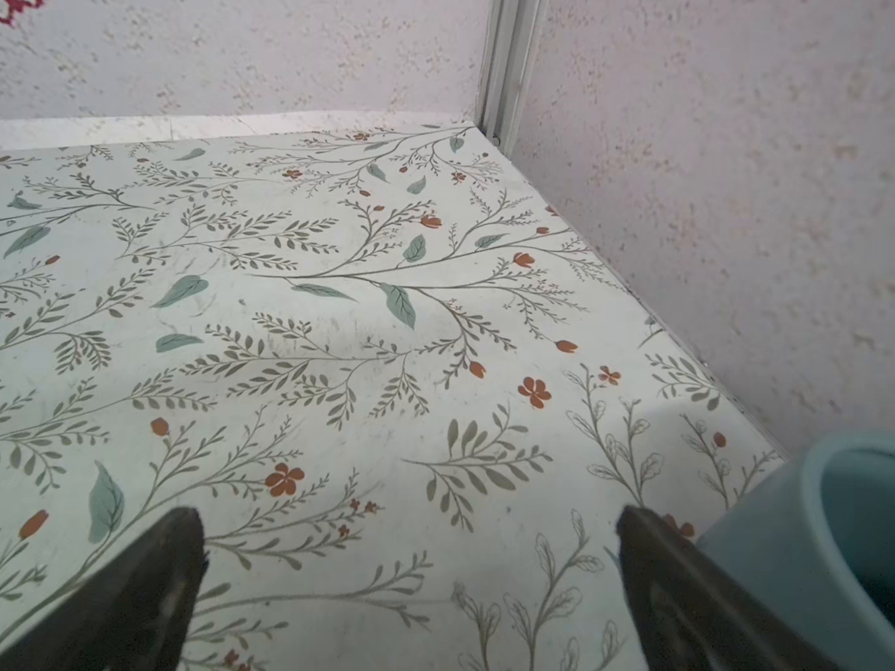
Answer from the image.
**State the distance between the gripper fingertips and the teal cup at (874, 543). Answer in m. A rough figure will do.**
0.17

